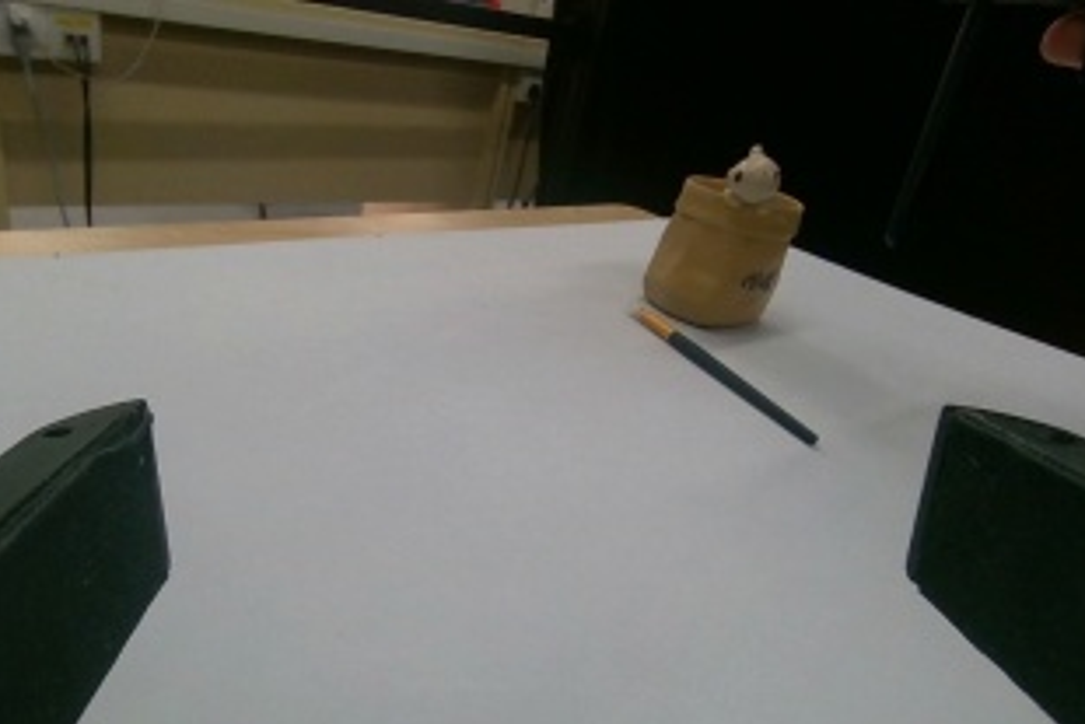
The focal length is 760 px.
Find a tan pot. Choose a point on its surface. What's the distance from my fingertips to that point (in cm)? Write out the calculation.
Where the fingertips would meet: pixel (527, 462), depth ≈ 11.2 cm
Tan pot: pixel (722, 250), depth ≈ 44.1 cm
Forward = object depth − fingertip depth = 44.1 − 11.2 = 32.9 cm
Right of the fingertips ≈ 14.6 cm
Down from the fingertips ≈ -10.5 cm
Straight-line distance = √(forward² + right² + down²) = √(32.9² + 14.6² + (-10.5)²) = 37.5 cm
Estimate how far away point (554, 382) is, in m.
0.36
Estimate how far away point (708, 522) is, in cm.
28.2
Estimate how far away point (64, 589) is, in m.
0.07
